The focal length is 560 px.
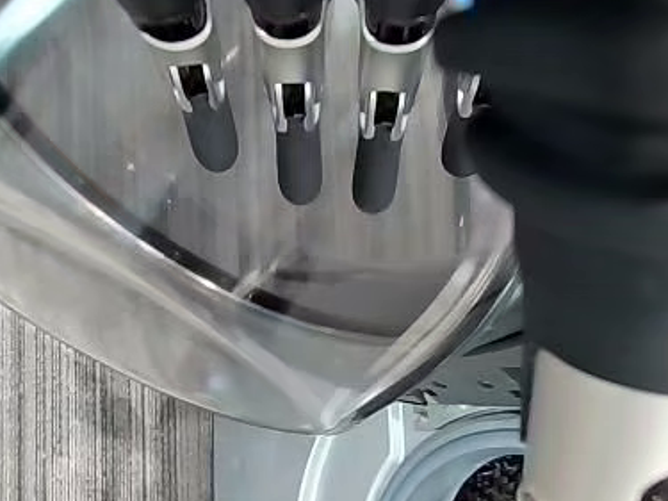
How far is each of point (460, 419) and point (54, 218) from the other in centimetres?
30.2

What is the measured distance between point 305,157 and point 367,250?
77mm

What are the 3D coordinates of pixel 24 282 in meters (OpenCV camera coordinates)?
(-0.143, 0.016, 0.263)

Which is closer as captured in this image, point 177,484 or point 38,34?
point 38,34

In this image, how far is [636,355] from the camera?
0.206ft

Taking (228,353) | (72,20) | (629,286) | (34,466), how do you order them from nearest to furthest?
(629,286) → (72,20) → (228,353) → (34,466)

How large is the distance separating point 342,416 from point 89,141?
16.8 cm

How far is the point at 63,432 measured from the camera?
22.21 inches

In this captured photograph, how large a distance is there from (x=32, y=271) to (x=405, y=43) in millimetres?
206

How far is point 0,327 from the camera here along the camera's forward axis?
554mm

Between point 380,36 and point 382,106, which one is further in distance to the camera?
point 382,106

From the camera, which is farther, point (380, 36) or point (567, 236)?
point (380, 36)

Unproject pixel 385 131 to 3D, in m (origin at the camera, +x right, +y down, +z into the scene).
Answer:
(0.015, -0.034, 0.167)

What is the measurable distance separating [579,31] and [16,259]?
0.26 meters

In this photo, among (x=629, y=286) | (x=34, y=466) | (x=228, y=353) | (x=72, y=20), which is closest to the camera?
(x=629, y=286)

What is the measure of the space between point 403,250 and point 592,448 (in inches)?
6.78

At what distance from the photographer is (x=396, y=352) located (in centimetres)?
25.2

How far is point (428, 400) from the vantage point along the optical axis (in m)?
0.40

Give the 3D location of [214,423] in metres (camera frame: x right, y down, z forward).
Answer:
(-0.145, 0.210, 0.659)

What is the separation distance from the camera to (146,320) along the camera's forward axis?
26.1 cm

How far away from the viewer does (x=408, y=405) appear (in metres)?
0.44

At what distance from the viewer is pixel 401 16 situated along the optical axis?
0.389 feet

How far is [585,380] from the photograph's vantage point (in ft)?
0.23
